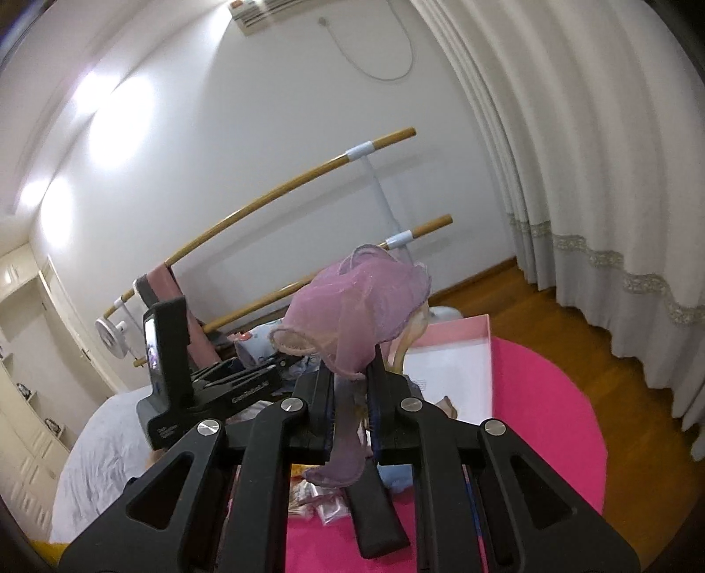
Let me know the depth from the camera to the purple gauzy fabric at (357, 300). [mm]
About 106 millimeters.
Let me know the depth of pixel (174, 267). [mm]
About 1653 millimeters.
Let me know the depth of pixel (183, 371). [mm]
About 203 millimeters.
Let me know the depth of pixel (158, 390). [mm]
About 190 millimeters.
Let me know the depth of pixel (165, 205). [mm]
About 1482 millimeters.
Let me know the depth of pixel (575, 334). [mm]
About 992 millimeters.
